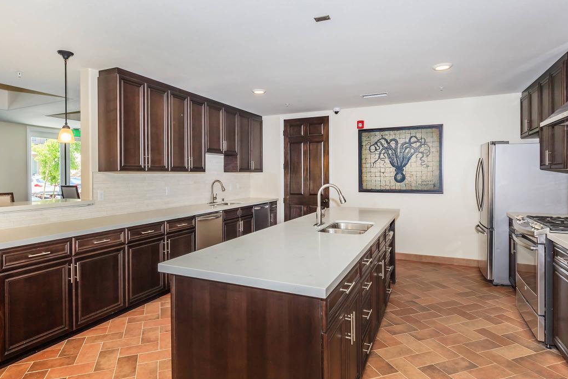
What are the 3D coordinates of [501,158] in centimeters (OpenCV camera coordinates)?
(247, -35, 383)

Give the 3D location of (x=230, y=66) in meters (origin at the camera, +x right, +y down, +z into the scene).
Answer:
(-0.54, -1.24, 3.42)

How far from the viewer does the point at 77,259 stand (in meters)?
2.74

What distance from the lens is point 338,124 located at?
5.63 metres

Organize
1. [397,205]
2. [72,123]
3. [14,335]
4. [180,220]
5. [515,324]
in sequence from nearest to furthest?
[14,335] → [515,324] → [180,220] → [397,205] → [72,123]

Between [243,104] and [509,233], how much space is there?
395 cm

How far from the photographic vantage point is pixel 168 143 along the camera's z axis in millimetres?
4021

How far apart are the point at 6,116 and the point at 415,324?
8031 mm

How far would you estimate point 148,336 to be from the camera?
9.09 feet

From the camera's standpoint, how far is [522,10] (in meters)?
2.33

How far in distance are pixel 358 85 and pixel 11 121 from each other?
24.6 feet

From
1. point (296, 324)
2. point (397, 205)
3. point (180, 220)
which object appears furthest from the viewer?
point (397, 205)

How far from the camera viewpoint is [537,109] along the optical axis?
3.78 metres

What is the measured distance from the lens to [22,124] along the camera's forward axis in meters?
7.73

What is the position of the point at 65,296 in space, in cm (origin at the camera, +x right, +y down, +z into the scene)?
(-175, 86, 267)

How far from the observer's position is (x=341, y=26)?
2550mm

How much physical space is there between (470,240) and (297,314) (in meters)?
4.34

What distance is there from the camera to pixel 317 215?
10.0 ft

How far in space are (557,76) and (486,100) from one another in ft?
5.02

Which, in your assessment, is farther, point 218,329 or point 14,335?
point 14,335

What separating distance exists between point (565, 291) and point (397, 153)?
3.20 m

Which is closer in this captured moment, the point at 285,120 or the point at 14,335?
the point at 14,335

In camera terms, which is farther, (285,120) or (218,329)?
(285,120)
